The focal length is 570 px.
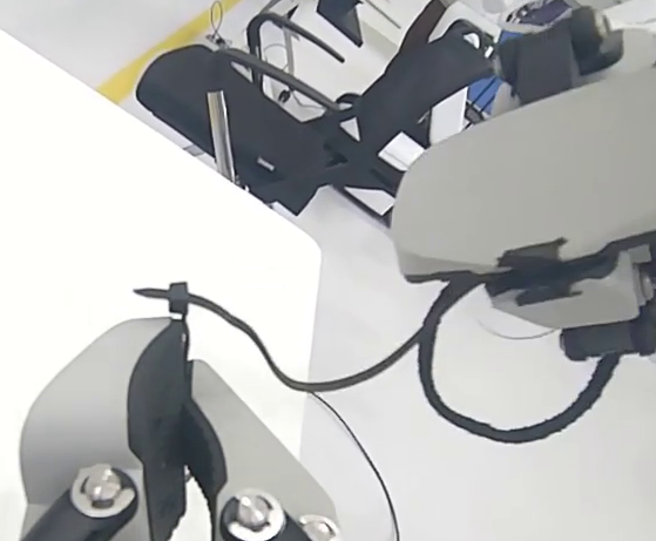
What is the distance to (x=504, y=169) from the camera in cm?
12.3

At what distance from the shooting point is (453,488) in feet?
5.932

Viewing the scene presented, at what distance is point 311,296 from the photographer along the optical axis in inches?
24.62

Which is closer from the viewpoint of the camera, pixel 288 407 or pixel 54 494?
pixel 54 494

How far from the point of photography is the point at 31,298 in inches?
14.36

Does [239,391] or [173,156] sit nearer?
[239,391]

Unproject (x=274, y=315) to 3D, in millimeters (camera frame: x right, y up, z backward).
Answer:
(-50, -42, -550)

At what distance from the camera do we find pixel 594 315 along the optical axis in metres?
0.149

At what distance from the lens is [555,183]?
0.378 feet

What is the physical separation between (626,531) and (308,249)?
2.131 meters

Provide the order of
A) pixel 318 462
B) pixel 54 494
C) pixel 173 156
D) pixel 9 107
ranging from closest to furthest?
pixel 54 494
pixel 9 107
pixel 173 156
pixel 318 462

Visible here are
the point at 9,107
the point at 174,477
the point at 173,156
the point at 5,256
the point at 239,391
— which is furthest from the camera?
the point at 173,156

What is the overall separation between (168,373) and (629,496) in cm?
275.7

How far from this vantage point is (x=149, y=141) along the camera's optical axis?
64.7 cm

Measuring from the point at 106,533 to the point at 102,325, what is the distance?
0.343m

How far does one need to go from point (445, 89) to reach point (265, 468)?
54.45 inches

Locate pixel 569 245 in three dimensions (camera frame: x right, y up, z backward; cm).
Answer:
(3.9, 0.3, -10.7)

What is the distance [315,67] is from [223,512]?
7.527 feet

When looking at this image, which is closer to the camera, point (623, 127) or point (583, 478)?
point (623, 127)

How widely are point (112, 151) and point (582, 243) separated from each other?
0.552m

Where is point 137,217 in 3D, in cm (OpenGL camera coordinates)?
(-17.5, 5.3, -52.0)

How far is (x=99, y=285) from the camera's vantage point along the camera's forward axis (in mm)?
419

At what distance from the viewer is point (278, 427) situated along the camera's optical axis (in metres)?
0.438
